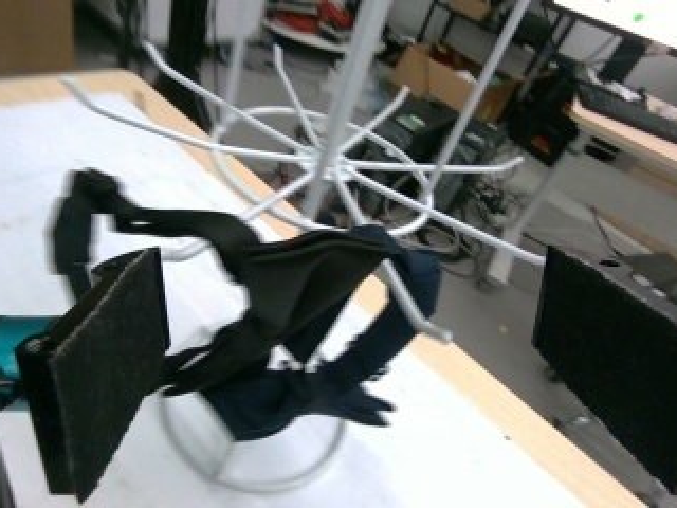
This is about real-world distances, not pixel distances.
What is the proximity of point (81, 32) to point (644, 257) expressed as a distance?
8.903 ft

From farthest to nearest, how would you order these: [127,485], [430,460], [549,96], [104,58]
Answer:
[549,96]
[104,58]
[430,460]
[127,485]

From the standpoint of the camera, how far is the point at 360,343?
0.21 metres

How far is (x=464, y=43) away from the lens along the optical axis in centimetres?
284.0

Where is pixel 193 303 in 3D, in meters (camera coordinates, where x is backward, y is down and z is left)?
(-0.376, 0.042, 0.121)

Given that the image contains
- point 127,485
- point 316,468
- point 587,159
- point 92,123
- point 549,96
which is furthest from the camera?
point 549,96

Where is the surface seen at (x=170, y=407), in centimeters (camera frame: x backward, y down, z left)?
(-30.4, 10.4, 11.5)

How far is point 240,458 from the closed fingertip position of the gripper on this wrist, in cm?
23.5

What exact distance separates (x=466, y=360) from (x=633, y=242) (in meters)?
2.15

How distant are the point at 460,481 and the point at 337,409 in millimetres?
165

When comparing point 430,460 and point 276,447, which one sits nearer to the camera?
point 276,447

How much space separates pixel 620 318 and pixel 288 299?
10.2 cm

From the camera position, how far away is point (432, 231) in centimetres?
173.8

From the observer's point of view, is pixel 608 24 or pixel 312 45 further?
pixel 312 45

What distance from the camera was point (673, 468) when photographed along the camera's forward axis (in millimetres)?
71

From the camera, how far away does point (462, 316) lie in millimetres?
1471

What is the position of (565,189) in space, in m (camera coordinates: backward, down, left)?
(-1.675, -0.227, -0.793)

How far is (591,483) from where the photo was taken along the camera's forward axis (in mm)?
401

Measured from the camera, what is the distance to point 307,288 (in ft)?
0.52

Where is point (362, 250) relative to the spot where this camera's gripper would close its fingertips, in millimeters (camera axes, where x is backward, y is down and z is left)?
(-44, -7, -8)

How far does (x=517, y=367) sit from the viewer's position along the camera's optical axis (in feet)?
4.53

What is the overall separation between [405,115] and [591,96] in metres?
0.55

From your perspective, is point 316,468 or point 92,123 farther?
point 92,123

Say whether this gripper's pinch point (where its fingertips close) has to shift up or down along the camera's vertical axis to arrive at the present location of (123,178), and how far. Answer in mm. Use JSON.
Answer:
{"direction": "up", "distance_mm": 85}

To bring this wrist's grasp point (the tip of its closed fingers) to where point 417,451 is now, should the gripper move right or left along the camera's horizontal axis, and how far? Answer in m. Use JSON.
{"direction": "right", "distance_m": 0.058}

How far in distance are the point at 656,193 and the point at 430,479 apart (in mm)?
1611

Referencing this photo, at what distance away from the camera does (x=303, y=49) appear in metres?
2.81
